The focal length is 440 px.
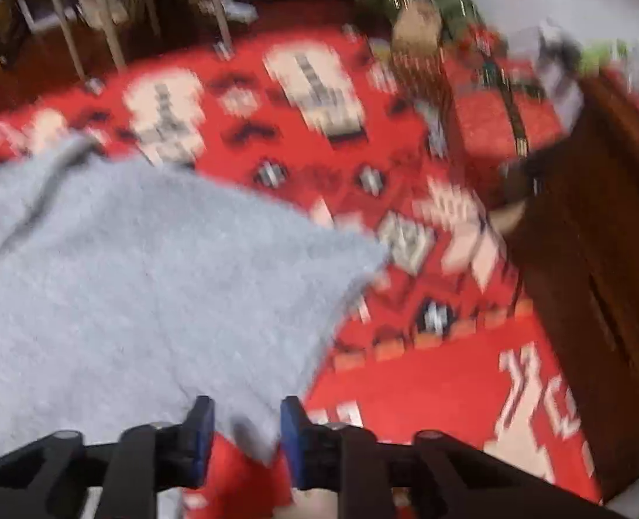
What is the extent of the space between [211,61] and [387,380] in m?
0.314

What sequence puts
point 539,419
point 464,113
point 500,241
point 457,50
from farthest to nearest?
point 457,50, point 464,113, point 500,241, point 539,419

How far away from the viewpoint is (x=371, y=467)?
2.97 inches

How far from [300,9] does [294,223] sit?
1.414 metres

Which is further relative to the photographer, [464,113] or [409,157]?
[464,113]

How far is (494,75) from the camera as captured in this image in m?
0.828

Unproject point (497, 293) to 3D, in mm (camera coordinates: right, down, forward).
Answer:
(108, 18, 248)

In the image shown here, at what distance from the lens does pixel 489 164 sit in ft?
2.491

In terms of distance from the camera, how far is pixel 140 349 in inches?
8.55

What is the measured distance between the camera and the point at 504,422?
20.8cm

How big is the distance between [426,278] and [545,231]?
501 mm

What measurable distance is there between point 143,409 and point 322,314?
10.8cm

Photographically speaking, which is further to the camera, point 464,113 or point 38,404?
point 464,113

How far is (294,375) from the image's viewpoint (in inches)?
8.50

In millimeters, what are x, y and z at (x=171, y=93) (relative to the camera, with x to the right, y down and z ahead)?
(-121, -146, 339)

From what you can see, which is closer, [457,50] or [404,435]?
[404,435]

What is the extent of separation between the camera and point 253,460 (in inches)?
7.61

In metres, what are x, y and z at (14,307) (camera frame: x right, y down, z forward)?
(-0.188, 0.027, 0.222)

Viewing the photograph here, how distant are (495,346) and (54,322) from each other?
0.257 metres

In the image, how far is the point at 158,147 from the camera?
0.302m

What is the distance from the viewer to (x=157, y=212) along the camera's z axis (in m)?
0.251

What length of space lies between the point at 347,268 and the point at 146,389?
0.425 ft

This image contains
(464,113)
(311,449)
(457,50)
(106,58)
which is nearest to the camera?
(311,449)
